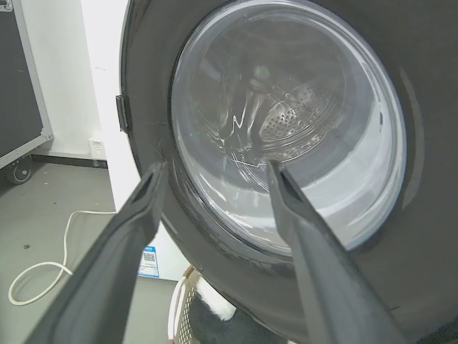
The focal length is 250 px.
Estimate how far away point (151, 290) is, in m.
0.622
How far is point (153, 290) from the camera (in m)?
0.624
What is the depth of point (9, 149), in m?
0.919
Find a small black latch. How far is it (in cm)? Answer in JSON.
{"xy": [122, 101], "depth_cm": 38.0}
